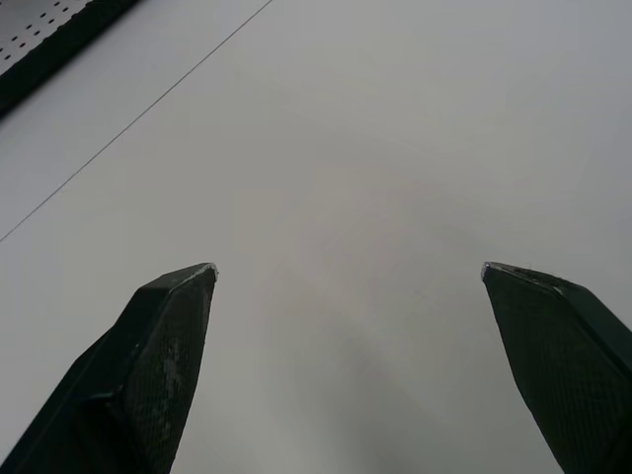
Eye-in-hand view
Which is more close to camera, pixel (506, 276) or pixel (61, 52)?
[A] pixel (506, 276) [B] pixel (61, 52)
[A] pixel (506, 276)
How much more distant than pixel (173, 289) is pixel (224, 63)?
[A] 9.7 cm [B] 19.7 cm
[B] 19.7 cm
Would you say pixel (200, 96) or pixel (168, 282) is farther from the camera?
[A] pixel (168, 282) [B] pixel (200, 96)
[B] pixel (200, 96)
Checking: how far is pixel (215, 66) from my camera right now?
[A] 51.6 cm [B] 27.1 cm [C] 98.2 cm [D] 14.2 cm
[B] 27.1 cm
distance from pixel (200, 96) to pixel (61, 52)?
[A] 24.4 cm [B] 14.2 cm [C] 8.2 cm [D] 4.7 cm
[B] 14.2 cm
Distance from pixel (224, 63) to pixel (506, 276)?
[A] 86.3 cm [B] 37.6 cm [C] 24.8 cm [D] 57.0 cm
[C] 24.8 cm
